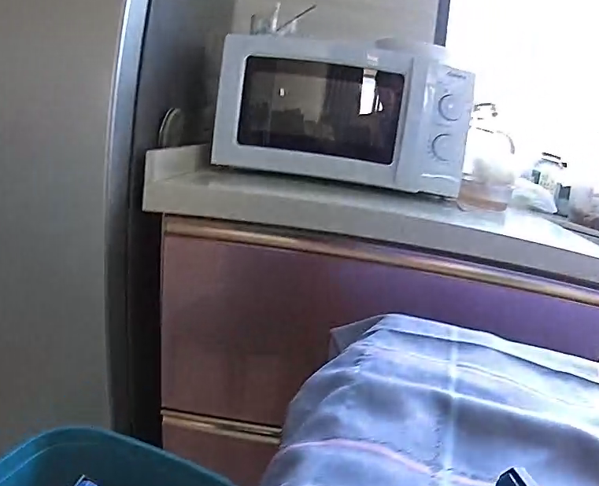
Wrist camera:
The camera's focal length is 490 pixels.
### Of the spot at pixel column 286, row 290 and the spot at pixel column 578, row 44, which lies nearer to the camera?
Of the spot at pixel column 286, row 290 and the spot at pixel column 578, row 44, nearest the camera position is the spot at pixel column 286, row 290.

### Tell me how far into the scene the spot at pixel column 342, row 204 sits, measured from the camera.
In camera coordinates, the spot at pixel column 342, row 204 has a depth of 26.1 in.

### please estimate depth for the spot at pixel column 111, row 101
The spot at pixel column 111, row 101 sits 21.7 in from the camera.

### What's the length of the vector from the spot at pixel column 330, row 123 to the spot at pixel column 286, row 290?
The estimated distance from the spot at pixel column 286, row 290 to the spot at pixel column 330, row 123 is 12.8 in.

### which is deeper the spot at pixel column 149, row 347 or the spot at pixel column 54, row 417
Checking the spot at pixel column 149, row 347 against the spot at pixel column 54, row 417, the farther from the camera turns out to be the spot at pixel column 149, row 347.

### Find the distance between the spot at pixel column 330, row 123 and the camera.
The z-distance from the camera to the spot at pixel column 330, row 123 is 33.0 in.

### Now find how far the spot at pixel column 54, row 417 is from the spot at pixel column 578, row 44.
Going straight from the spot at pixel column 578, row 44 to the spot at pixel column 54, row 417 covers 63.0 in.

